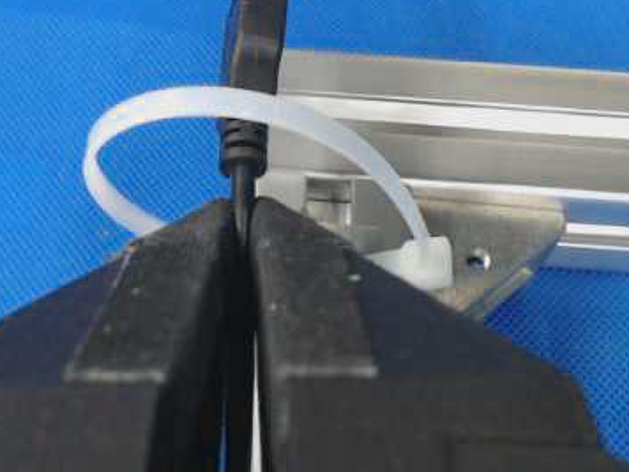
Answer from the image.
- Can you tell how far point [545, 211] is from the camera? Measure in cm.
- about 20.9 centimetres
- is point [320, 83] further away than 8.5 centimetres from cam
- yes
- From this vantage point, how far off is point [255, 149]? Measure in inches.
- about 6.4 inches
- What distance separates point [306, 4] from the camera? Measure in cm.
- about 25.6 centimetres
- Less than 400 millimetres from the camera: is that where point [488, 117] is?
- yes
